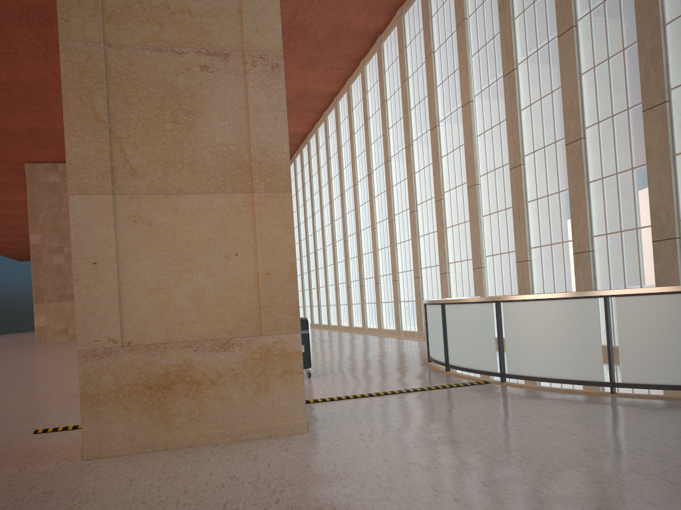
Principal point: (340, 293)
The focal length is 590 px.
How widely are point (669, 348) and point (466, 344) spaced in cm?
450

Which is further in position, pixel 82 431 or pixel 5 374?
pixel 5 374

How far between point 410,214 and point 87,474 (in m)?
26.2

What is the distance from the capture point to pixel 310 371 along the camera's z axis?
14820mm

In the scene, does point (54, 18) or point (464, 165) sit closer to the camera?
point (464, 165)

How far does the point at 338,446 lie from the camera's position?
7591mm

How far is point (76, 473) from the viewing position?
713 cm

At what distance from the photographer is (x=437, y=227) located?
1121 inches

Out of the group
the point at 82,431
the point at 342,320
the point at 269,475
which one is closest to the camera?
the point at 269,475

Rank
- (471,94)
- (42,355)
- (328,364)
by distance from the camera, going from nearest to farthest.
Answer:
1. (328,364)
2. (471,94)
3. (42,355)

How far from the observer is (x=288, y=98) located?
1727 inches

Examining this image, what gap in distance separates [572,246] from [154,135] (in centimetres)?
1492

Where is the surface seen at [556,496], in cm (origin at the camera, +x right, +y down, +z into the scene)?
(192, 181, 525)

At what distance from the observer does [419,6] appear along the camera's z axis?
29.3 m

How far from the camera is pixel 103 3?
8039 millimetres

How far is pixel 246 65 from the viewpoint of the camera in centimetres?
852

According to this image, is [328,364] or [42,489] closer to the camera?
[42,489]

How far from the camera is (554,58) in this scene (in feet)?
63.7

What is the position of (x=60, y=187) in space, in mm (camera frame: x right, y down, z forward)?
(-27350, -10375, 57555)

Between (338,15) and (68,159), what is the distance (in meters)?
27.5

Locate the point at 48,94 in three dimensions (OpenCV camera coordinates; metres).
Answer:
(-19.86, -13.57, 40.09)

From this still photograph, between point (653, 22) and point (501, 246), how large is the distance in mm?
9690

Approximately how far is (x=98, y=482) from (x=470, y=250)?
2122cm
